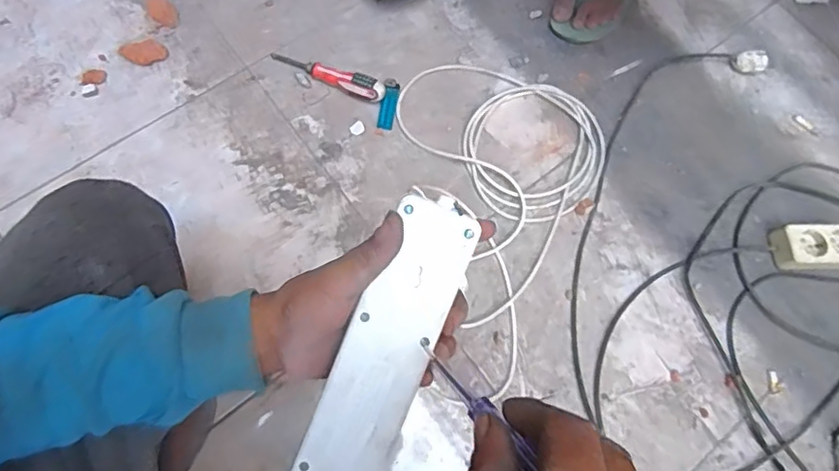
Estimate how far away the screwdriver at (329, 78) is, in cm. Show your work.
Opposite edges: (271, 56), (383, 94)
Actual span across the view ≈ 17.3 cm
Apparent span = √((383 − 271)² + (94 − 56)²) = 118 px
Focal length ≈ 590 px
Distance from the camera = focal length × actual span ÷ apparent span = 590 × 17.3 ÷ 118 = 86.5 cm
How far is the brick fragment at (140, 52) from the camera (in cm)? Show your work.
Opposite edges: (122, 58), (166, 48)
Actual span across the view ≈ 6.7 cm
Apparent span = √((166 − 122)² + (58 − 48)²) = 45 px
Distance from the camera = focal length × actual span ÷ apparent span = 590 × 6.7 ÷ 45 = 87.8 cm
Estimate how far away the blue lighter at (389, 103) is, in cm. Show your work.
Opposite edges: (392, 81), (384, 131)
Actual span across the view ≈ 7.5 cm
Apparent span = √((392 − 384)² + (131 − 81)²) = 51 px
Distance from the camera = focal length × actual span ÷ apparent span = 590 × 7.5 ÷ 51 = 86.8 cm
